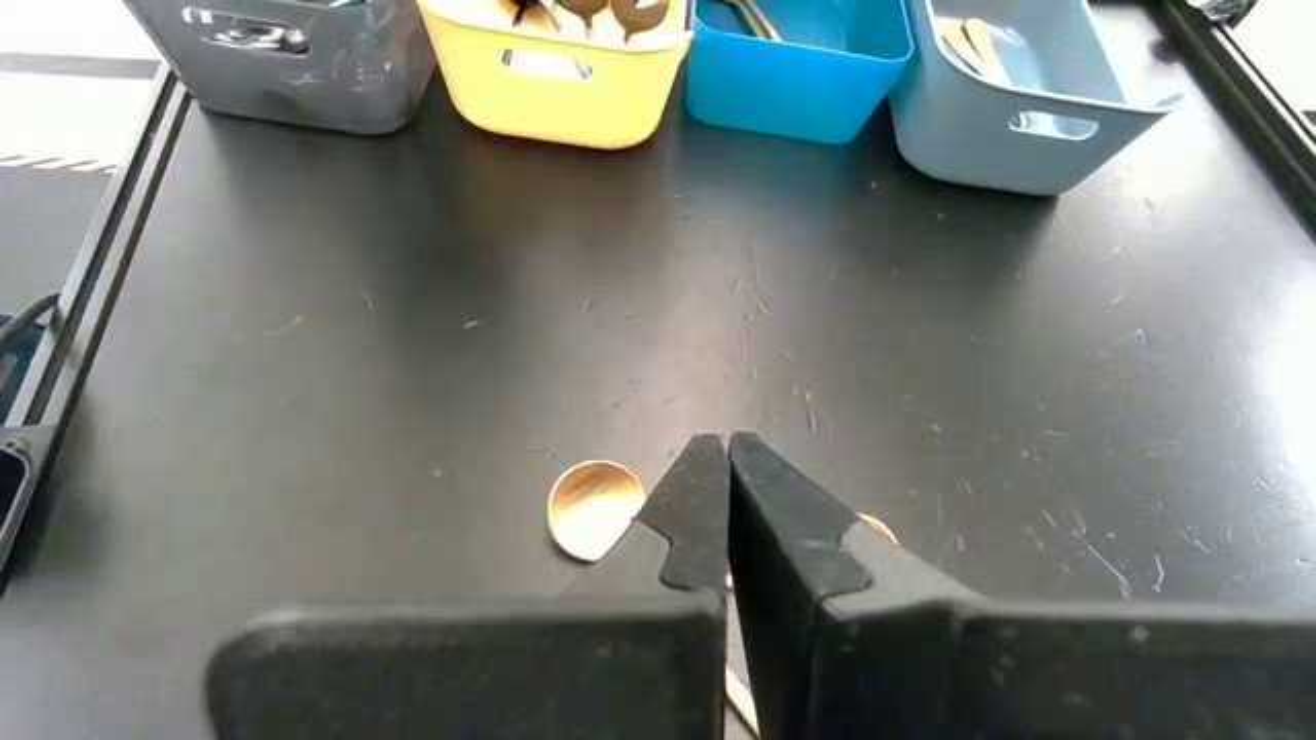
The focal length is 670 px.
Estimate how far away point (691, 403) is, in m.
0.32
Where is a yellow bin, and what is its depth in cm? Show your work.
Location: (550, 85)
Endpoints: (443, 75), (675, 75)
Apparent size = 675 - 443 = 232 px
Physical size ≈ 12.2 cm
Distance = focal length * physical size / apparent size = 670 * 12.2 / 232 = 35.2 cm
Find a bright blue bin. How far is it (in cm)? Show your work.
Location: (802, 85)
Endpoints: (687, 71), (901, 71)
Apparent size = 901 - 687 = 214 px
Physical size ≈ 11.9 cm
Distance = focal length * physical size / apparent size = 670 * 11.9 / 214 = 37.3 cm
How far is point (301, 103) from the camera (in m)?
0.36
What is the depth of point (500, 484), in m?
0.28
